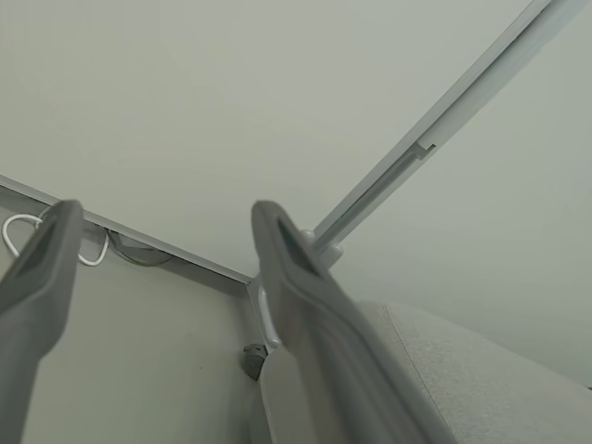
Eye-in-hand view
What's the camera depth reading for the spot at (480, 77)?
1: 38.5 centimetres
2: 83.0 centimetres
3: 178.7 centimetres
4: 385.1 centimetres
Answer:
2
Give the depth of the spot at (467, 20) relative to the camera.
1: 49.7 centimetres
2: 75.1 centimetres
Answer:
2
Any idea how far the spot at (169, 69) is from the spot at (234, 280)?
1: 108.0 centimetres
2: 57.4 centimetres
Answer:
2
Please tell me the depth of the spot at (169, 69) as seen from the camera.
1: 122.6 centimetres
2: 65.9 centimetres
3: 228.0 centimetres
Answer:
2
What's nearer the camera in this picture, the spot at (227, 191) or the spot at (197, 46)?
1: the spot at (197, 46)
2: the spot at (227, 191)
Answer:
1
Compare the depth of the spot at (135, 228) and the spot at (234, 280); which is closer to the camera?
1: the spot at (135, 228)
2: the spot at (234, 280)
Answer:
1
